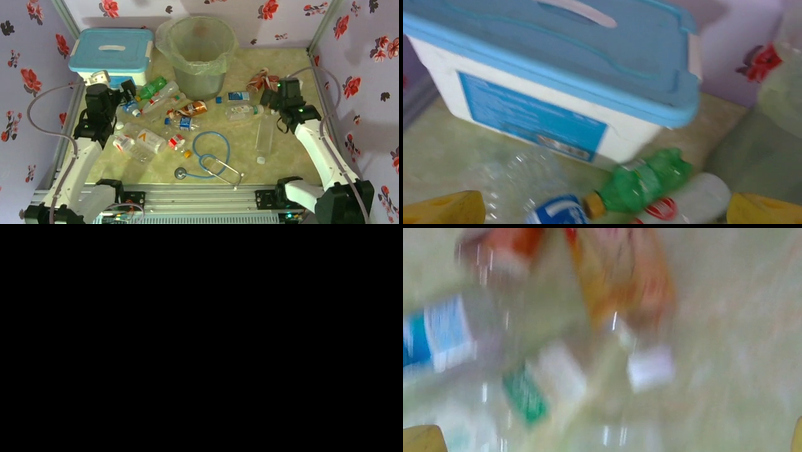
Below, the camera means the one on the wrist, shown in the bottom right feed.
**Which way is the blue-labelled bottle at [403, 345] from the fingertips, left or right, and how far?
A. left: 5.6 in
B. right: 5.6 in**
A

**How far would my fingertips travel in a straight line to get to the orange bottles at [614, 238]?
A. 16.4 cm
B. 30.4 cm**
A

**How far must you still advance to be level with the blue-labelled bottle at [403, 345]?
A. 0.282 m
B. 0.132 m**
B

